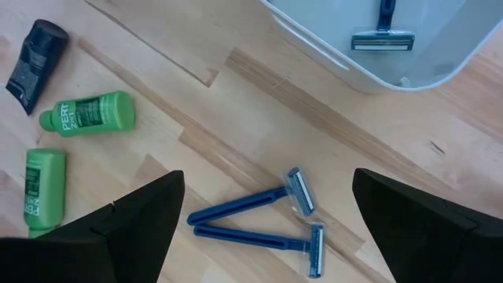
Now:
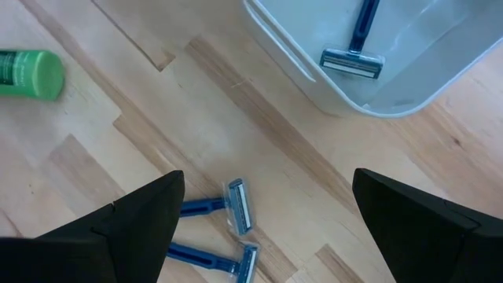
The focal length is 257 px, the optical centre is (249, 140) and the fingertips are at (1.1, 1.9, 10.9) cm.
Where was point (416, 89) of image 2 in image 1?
[453, 51]
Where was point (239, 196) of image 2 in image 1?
[298, 183]
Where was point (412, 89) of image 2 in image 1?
[448, 52]
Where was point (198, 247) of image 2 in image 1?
[269, 232]
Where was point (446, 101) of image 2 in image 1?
[492, 52]
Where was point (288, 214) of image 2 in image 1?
[346, 192]
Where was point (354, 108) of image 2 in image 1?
[389, 88]
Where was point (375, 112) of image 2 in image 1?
[411, 86]
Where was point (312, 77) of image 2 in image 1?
[344, 65]
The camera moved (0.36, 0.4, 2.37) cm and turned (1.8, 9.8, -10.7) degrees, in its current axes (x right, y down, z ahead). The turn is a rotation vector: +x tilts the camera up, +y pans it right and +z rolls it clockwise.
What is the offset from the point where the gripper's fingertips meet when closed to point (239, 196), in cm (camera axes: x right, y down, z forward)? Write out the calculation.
In image 1: (298, 183)
Lens distortion: small
With the camera's turn undone = (298, 183) rotated by (-1.8, -9.8, 10.7) degrees = (244, 195)
Parallax in x = 244 - 239 = 5 px, too small to triangulate
Depth ≈ 18.5 cm
Right of the camera = (x - centre x) * depth / focal length = (239 - 249) * 18.5 / 257 = -0.7 cm
Down from the camera = (y - centre y) * depth / focal length = (196 - 140) * 18.5 / 257 = 4.0 cm
Offset = (right, down, depth) - fingertips = (-0.7, 4.0, 18.5) - (1.1, 1.9, 10.9) = (-1.8, 2.1, 7.6) cm
Between the fingers? no
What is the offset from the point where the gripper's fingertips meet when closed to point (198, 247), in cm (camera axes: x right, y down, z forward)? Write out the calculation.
In image 1: (269, 232)
Lens distortion: small
With the camera's turn undone = (269, 232) rotated by (-1.8, -9.8, 10.7) degrees = (207, 240)
Parallax in x = 207 - 198 = 9 px, too small to triangulate
Depth ≈ 20.0 cm
Right of the camera = (x - centre x) * depth / focal length = (198 - 249) * 20.0 / 257 = -4.0 cm
Down from the camera = (y - centre y) * depth / focal length = (247 - 140) * 20.0 / 257 = 8.3 cm
Offset = (right, down, depth) - fingertips = (-4.0, 8.3, 20.0) - (1.1, 1.9, 10.9) = (-5.1, 6.4, 9.1) cm
Between the fingers? no
